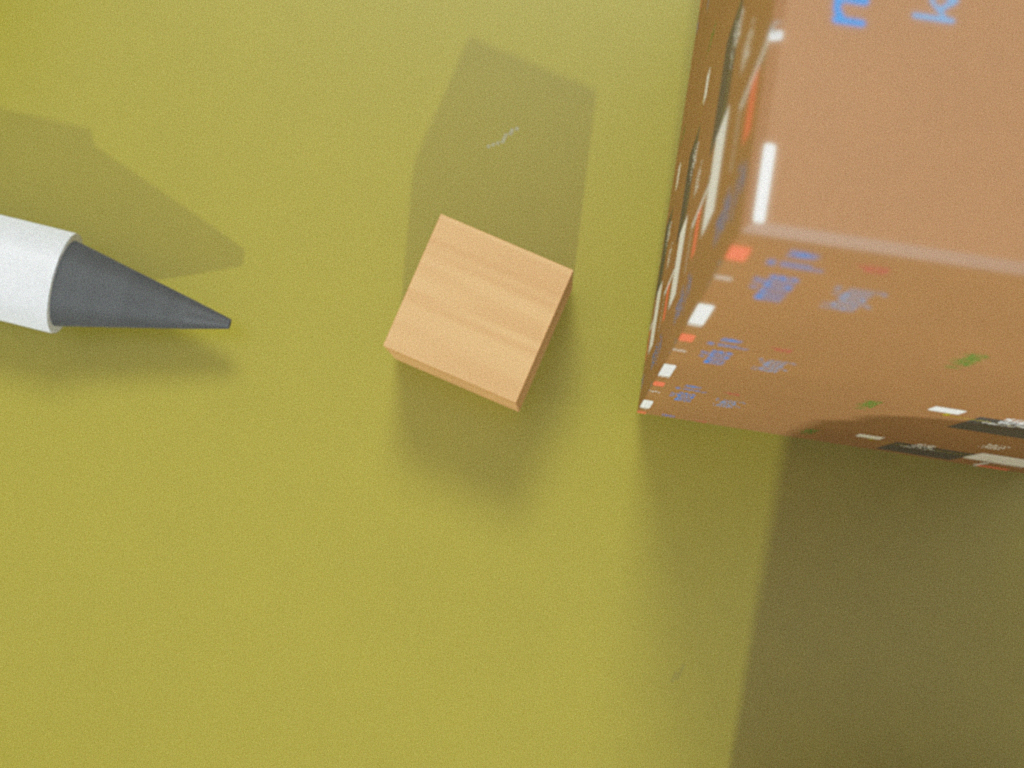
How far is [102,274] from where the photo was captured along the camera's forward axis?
0.33 metres

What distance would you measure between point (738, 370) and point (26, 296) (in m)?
0.14

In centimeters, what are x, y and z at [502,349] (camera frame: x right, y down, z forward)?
(-0.2, -0.6, 31.6)

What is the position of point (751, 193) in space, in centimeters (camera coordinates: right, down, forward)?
(1.7, -1.4, 14.0)

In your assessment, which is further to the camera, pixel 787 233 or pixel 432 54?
pixel 432 54

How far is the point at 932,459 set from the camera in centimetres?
33.6

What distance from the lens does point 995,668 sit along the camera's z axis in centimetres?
33.3

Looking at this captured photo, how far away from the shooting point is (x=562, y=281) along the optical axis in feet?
1.04

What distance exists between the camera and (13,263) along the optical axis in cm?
32.5

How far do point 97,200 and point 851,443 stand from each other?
0.14m

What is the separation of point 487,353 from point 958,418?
0.288 ft

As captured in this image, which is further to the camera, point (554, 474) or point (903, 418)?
point (554, 474)

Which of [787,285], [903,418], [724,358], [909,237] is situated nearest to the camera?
[909,237]

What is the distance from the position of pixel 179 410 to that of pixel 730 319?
0.556ft

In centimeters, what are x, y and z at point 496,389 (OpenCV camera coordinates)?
(-0.3, 0.1, 31.5)

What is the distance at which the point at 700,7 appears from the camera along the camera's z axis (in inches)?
13.32

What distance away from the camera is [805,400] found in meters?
0.26

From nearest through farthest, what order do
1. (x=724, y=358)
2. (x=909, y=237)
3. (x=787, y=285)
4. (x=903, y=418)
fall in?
(x=909, y=237)
(x=787, y=285)
(x=724, y=358)
(x=903, y=418)

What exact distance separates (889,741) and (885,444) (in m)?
0.05

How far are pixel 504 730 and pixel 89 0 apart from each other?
0.485ft

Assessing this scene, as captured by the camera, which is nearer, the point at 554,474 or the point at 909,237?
the point at 909,237

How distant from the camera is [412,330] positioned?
0.32m

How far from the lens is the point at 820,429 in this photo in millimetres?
310
